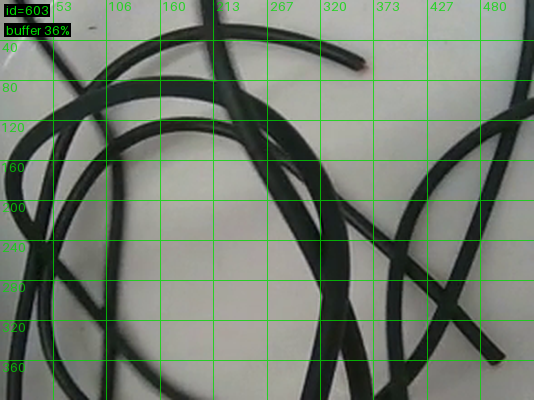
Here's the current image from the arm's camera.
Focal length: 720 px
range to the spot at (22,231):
6 inches
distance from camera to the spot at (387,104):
6 inches
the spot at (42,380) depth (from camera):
6 inches
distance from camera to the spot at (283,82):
6 inches
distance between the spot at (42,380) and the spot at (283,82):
3 inches
